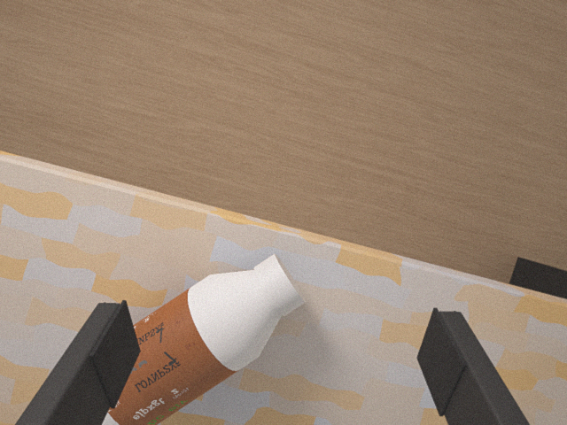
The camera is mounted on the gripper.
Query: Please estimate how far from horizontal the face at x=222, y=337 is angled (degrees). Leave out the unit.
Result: 3
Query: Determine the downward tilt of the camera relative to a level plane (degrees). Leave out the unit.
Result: 83
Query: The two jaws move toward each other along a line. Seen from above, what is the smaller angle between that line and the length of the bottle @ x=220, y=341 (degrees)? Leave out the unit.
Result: 35
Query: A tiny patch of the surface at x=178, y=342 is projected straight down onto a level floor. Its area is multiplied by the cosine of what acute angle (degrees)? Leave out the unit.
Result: 25
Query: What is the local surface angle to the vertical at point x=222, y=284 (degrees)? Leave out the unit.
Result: 23
